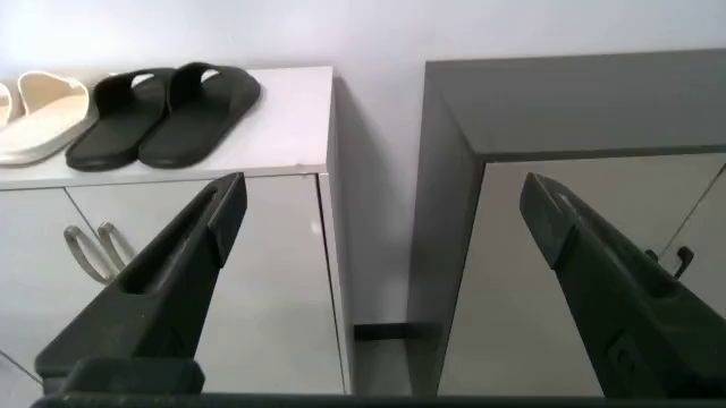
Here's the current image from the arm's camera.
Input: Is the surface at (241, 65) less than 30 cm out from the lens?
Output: No
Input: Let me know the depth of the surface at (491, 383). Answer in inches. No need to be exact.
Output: ~25 in
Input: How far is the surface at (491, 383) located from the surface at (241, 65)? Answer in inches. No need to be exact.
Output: ~26 in
